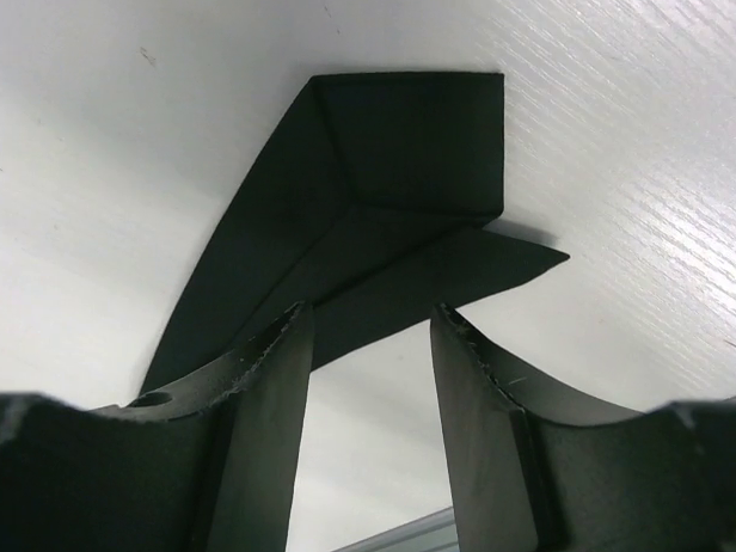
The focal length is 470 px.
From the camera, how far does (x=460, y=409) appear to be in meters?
0.103

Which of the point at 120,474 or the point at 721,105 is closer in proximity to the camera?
the point at 120,474

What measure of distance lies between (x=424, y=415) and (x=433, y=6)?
0.184 metres

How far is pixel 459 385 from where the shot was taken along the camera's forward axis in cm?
10.7

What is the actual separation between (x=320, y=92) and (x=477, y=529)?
12.6 cm

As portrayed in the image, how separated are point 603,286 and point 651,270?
1.7cm

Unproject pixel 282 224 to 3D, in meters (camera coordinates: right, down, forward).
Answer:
(-0.032, -0.019, 0.176)

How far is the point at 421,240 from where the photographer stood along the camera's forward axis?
173 millimetres

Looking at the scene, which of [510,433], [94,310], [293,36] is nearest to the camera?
[510,433]

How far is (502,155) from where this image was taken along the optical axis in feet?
0.490

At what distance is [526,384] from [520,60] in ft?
0.321

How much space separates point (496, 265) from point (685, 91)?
79mm

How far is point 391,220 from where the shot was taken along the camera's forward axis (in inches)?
6.65

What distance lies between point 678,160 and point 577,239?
0.039 metres

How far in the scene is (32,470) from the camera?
0.035m

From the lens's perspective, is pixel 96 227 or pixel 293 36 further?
pixel 96 227

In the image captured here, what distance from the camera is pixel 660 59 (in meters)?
0.128

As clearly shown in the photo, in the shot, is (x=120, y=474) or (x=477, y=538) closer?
(x=120, y=474)

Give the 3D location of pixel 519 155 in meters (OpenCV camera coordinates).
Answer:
(0.049, -0.039, 0.150)

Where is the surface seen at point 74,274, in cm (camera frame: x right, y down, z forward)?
(-13.3, -0.1, 20.8)

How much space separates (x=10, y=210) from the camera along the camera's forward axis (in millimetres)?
191

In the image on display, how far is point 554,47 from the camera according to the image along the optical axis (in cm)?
13.0

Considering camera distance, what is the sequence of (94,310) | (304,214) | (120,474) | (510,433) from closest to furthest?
(120,474)
(510,433)
(304,214)
(94,310)
